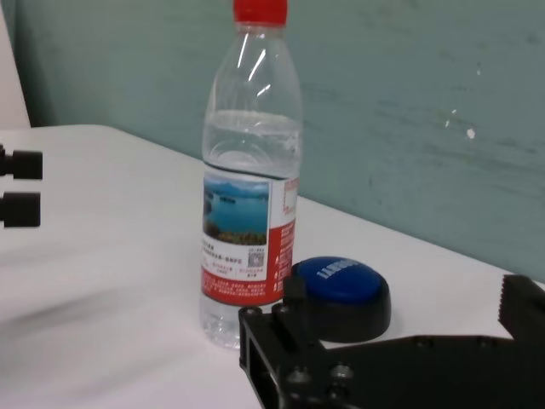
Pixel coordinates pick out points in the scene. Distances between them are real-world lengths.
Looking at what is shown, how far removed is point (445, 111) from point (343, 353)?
0.461 metres

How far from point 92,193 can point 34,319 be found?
285mm

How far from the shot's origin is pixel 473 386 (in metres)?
0.103

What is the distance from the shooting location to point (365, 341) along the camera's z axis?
1.235ft

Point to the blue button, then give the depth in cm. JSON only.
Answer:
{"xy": [340, 285], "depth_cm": 37.5}

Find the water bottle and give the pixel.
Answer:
(249,178)

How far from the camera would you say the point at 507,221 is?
1.673 feet

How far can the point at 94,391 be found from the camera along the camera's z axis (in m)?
0.307

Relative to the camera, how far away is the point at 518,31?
1.520ft

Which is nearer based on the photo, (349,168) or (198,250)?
(198,250)

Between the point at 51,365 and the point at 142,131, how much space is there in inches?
26.71

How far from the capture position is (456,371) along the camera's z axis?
4.24 inches

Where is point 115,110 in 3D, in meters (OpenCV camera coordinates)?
(-0.318, -0.196, 1.003)

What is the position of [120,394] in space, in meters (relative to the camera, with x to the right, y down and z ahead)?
(-0.094, 0.107, 0.307)

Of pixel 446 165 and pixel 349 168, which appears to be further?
pixel 349 168

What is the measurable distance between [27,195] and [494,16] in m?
0.420

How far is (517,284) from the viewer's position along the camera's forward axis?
164 millimetres

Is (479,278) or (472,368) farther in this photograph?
(479,278)

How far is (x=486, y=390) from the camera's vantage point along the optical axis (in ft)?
0.333
